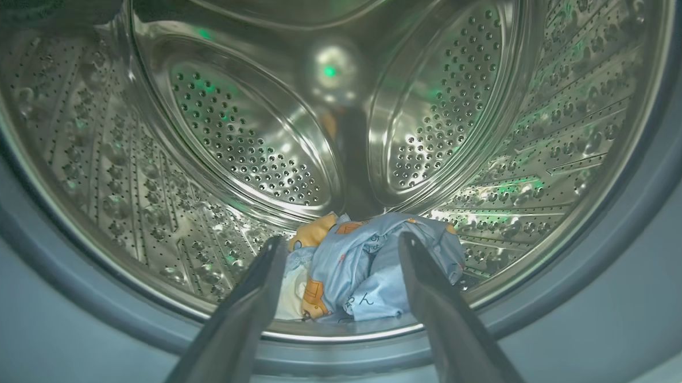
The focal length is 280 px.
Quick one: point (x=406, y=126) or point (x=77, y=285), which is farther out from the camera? point (x=406, y=126)
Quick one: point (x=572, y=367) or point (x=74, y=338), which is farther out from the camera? point (x=74, y=338)
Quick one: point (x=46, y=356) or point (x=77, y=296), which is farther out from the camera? point (x=77, y=296)
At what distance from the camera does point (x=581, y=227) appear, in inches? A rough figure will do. about 6 in
